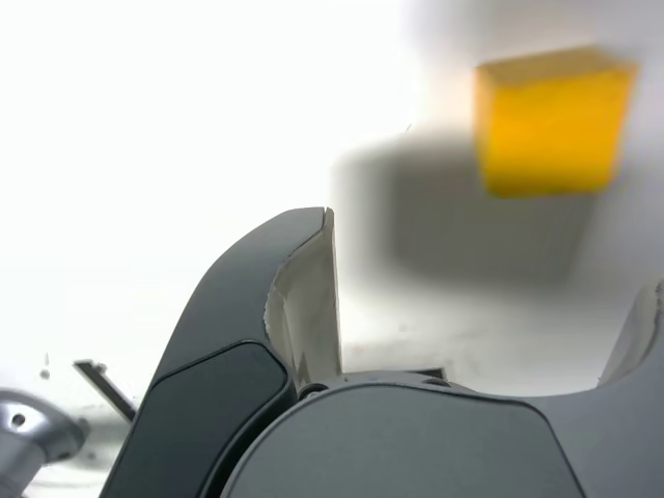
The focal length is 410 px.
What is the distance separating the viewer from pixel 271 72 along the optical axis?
0.173 metres

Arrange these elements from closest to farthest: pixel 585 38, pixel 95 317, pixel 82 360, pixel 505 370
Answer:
pixel 585 38
pixel 505 370
pixel 95 317
pixel 82 360

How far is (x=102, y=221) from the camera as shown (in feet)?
0.776

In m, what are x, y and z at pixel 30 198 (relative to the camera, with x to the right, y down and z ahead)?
(-0.175, -0.030, 0.235)

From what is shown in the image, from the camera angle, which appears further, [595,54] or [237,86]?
[237,86]

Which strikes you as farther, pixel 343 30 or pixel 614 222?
pixel 614 222

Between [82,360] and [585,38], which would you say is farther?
[82,360]

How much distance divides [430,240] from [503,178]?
73mm

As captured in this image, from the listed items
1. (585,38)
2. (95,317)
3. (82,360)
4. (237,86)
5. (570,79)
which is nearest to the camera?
(570,79)

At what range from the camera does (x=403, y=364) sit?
0.266 m

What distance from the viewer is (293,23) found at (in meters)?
0.161

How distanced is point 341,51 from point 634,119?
12.1cm

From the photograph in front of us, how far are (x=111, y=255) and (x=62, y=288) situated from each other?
5.9 cm

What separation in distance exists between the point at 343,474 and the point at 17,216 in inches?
10.94

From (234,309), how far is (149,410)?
0.024 metres

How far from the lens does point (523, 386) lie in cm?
26.0

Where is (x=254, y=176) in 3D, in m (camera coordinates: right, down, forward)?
(-0.037, -0.036, 0.203)

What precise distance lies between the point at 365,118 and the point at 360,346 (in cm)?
14.6

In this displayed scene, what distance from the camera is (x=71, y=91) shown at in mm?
193

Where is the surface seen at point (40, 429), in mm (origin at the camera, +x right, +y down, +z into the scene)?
(-265, 165, 369)

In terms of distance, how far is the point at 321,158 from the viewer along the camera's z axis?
192 mm

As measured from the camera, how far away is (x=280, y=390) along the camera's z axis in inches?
2.58

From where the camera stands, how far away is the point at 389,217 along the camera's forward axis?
20.4cm
